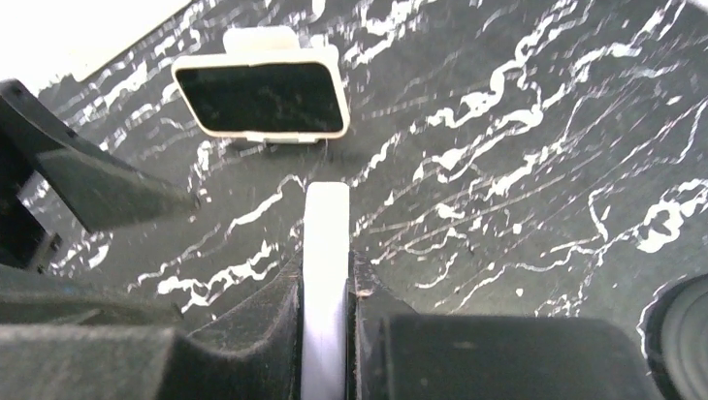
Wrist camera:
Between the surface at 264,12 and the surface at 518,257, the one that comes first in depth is the surface at 518,257.
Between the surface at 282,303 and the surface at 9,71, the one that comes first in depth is the surface at 282,303.
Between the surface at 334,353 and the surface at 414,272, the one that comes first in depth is the surface at 334,353.
